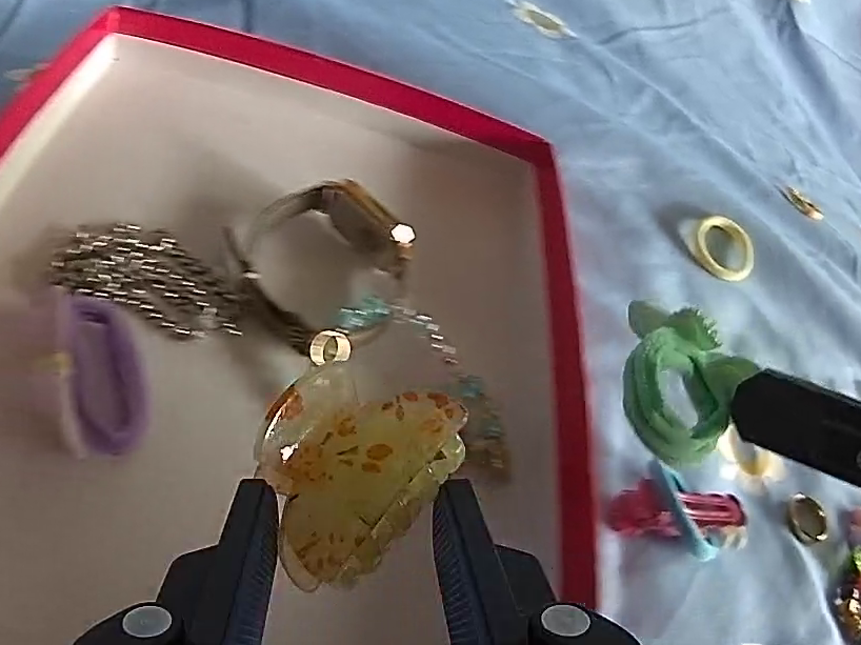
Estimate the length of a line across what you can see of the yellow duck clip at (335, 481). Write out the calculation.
Real size ≈ 3.6 cm
Endpoints: (282, 565), (389, 399)
Size in the image = √((389 − 282)² + (565 − 399)²) = 197 px
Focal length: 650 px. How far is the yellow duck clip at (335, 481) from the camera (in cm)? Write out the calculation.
Depth = focal length × real size ÷ size in the image = 650 × 3.6 ÷ 197 = 11.9 cm
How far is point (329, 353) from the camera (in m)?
0.200
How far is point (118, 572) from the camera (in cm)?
15.3
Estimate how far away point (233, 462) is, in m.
0.181
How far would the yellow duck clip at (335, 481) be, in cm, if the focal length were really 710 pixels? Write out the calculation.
Depth = focal length × real size ÷ size in the image = 710 × 3.6 ÷ 197 = 13.0 cm
